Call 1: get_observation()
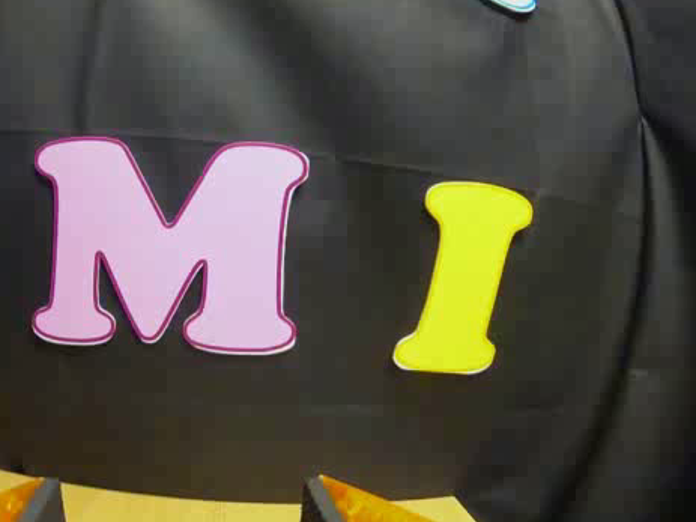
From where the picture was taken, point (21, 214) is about 525 millimetres away.
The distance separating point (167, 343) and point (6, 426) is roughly 333 millimetres.
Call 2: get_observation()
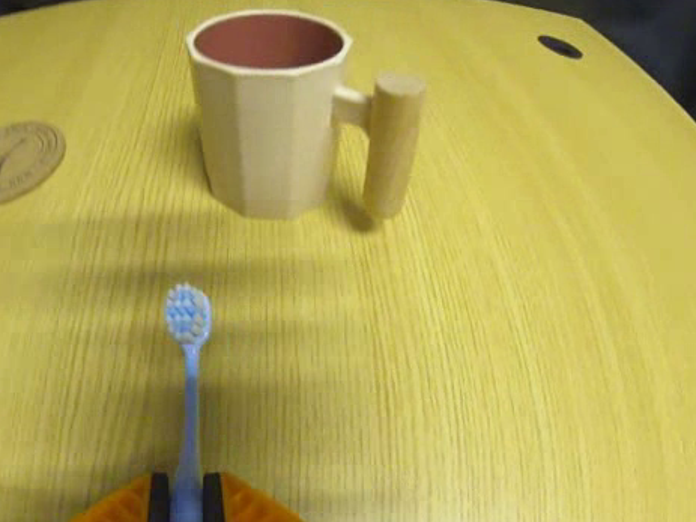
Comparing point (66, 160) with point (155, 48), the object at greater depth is point (155, 48).
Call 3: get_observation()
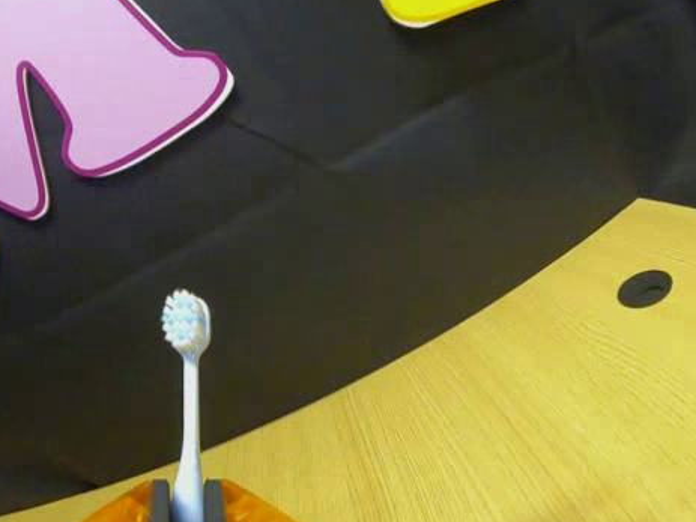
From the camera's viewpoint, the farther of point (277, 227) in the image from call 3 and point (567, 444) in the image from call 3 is point (277, 227) in the image from call 3.
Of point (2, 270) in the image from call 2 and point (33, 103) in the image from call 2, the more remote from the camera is point (33, 103) in the image from call 2.
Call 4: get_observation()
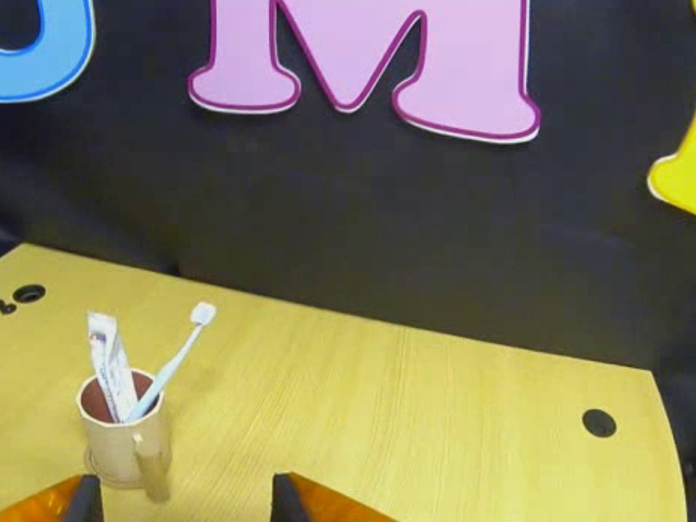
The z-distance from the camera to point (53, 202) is 616 millimetres.
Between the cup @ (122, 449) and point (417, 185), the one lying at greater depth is point (417, 185).
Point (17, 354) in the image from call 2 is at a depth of 187 millimetres.
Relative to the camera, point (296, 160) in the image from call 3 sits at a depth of 376 millimetres.
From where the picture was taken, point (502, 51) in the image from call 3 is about 382 millimetres away.
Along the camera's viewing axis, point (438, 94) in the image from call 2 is 354 millimetres out.
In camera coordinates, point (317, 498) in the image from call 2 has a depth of 173 millimetres.
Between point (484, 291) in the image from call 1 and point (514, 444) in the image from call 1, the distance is 317 millimetres.
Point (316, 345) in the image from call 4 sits 627 millimetres from the camera.
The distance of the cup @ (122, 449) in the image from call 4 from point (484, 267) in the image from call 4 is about 461 millimetres.
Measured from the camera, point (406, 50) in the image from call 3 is 365 millimetres away.
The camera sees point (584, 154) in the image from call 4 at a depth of 466 millimetres.
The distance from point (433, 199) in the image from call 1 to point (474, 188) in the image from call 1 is 68 millimetres.
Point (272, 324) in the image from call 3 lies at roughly 428 millimetres from the camera.
